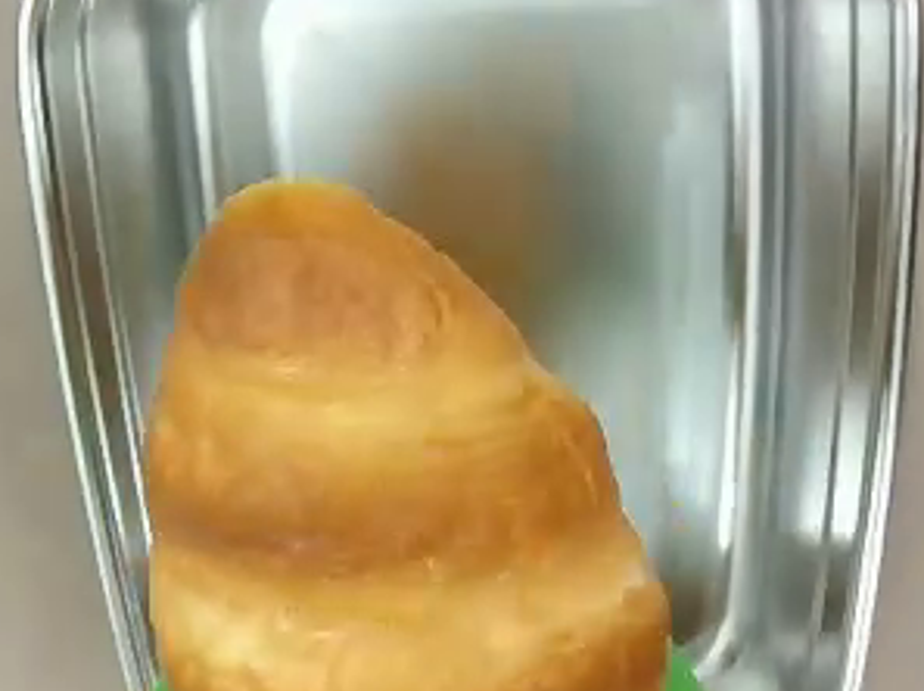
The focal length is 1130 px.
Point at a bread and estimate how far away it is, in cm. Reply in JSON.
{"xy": [406, 596], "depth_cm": 9.7}
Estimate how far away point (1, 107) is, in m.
0.21
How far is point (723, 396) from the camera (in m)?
0.22
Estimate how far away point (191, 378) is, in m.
0.10
